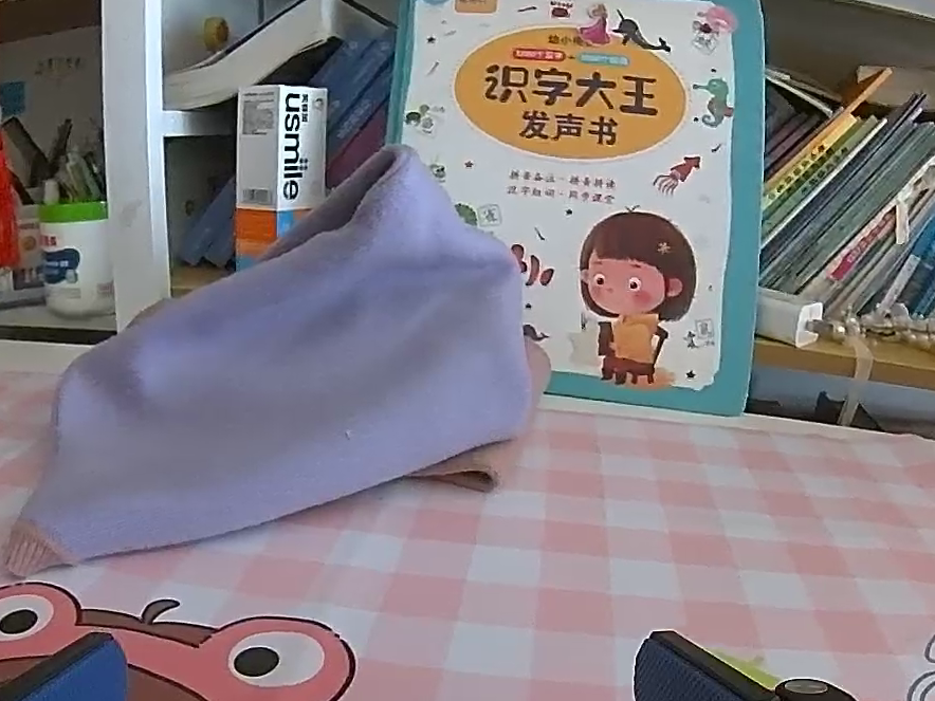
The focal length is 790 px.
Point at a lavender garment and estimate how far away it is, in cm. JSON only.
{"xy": [359, 360], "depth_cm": 35.1}
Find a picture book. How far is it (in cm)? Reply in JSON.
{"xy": [582, 111], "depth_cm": 45.4}
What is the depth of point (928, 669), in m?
0.22
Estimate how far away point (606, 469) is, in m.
0.37
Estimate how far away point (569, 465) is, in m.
0.38
